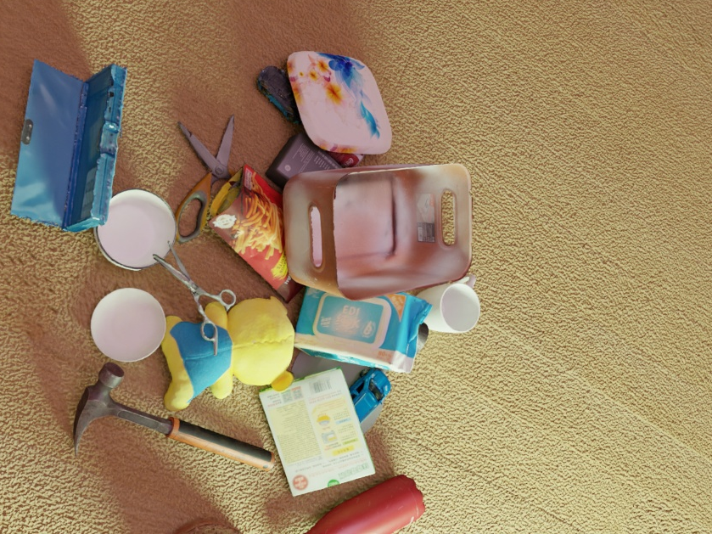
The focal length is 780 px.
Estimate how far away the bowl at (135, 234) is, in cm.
111.1
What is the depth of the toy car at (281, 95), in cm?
125.9
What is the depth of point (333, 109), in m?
1.26
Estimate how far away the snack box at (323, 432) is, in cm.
118.2
